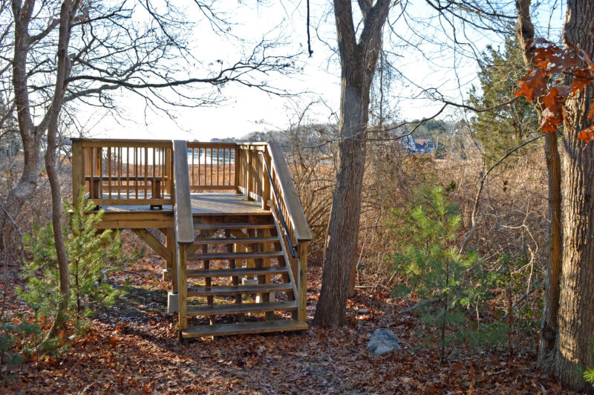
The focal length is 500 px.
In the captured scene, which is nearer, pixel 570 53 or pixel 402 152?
pixel 570 53

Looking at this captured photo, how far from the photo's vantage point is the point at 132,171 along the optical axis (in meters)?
19.8

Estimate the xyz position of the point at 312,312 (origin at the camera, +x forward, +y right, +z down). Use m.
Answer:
(8.37, 0.27, 1.93)

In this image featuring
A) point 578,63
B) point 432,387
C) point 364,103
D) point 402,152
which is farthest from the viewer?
point 402,152

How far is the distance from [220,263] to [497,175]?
7.13 meters

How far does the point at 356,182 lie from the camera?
24.2ft

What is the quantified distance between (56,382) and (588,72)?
533cm

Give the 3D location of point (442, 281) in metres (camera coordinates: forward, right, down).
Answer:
(5.24, 1.53, 0.88)

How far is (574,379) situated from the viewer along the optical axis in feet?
15.2

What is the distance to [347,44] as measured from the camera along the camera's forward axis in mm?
7281

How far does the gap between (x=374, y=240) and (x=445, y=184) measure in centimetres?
173

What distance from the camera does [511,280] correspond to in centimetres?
615

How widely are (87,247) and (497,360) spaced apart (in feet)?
15.6

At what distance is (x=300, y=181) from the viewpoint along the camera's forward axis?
11.0m

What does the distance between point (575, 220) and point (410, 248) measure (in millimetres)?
1569

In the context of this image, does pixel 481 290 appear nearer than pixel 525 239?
Yes

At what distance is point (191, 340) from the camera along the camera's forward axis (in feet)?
22.0

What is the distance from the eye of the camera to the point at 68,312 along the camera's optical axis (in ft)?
17.5

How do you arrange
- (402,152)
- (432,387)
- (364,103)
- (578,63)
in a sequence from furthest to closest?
(402,152), (364,103), (432,387), (578,63)

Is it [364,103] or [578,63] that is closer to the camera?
[578,63]

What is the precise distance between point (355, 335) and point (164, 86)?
21.4ft

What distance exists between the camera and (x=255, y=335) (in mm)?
6891

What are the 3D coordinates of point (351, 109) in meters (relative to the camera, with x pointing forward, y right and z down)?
(7.35, 0.80, -1.29)
